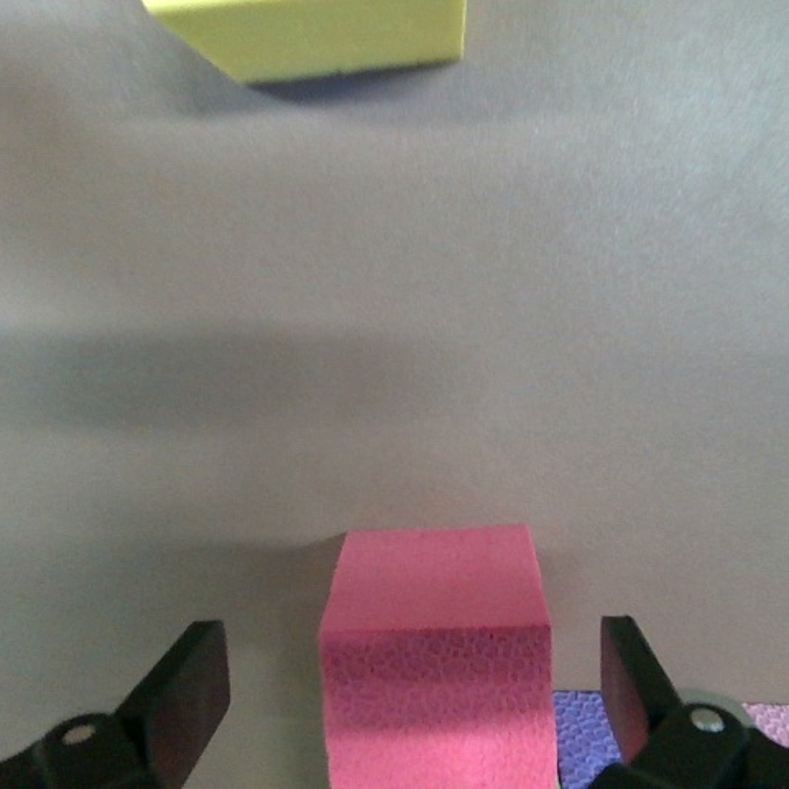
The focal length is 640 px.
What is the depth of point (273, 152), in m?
0.185
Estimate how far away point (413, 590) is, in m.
0.174
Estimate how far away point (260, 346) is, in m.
0.198
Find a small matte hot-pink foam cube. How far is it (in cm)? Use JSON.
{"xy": [438, 628], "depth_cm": 15.6}
